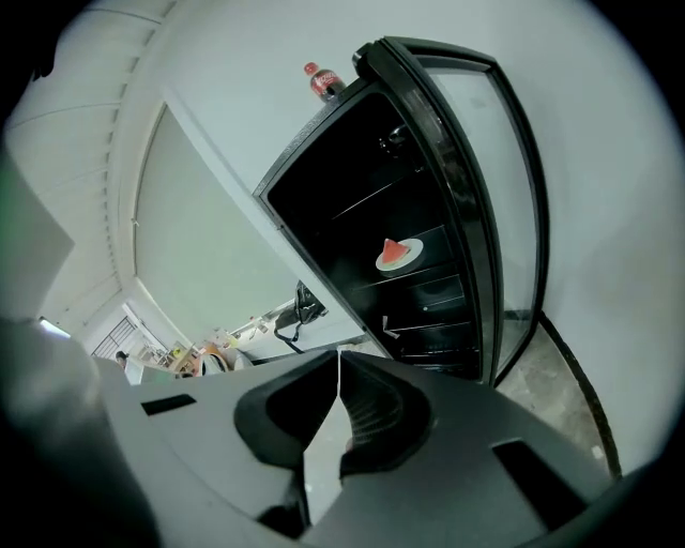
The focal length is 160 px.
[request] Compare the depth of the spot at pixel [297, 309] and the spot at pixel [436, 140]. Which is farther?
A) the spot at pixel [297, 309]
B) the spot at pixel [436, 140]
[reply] A
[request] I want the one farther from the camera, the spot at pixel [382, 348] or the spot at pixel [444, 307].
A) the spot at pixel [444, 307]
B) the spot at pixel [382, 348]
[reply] A
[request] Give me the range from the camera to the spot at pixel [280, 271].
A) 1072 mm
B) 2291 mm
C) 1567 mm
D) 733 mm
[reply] A
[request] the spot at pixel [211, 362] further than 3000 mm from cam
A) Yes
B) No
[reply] B
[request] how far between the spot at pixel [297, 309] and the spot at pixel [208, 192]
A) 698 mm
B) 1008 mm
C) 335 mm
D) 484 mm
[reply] B
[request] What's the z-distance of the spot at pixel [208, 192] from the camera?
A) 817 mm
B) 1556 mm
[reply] A
